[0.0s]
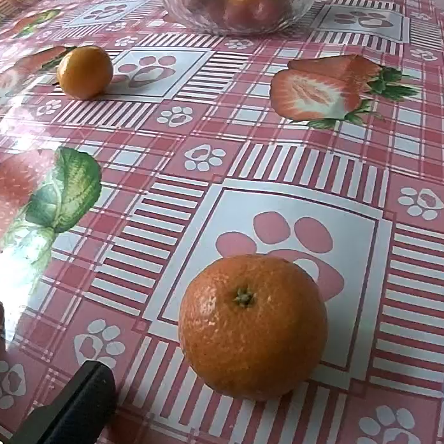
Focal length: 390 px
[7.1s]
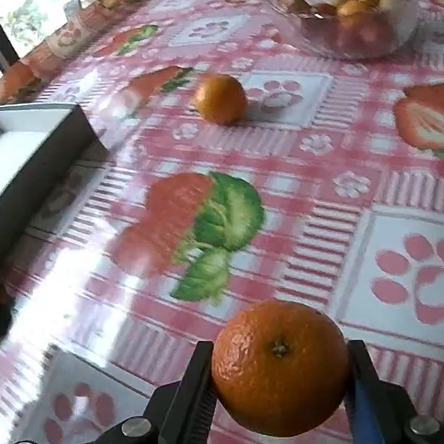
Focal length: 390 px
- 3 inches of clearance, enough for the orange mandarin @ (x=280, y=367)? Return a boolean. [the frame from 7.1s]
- True
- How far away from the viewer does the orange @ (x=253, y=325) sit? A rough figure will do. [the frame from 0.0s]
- From the look of it, the orange @ (x=253, y=325) is 4 inches from the camera.
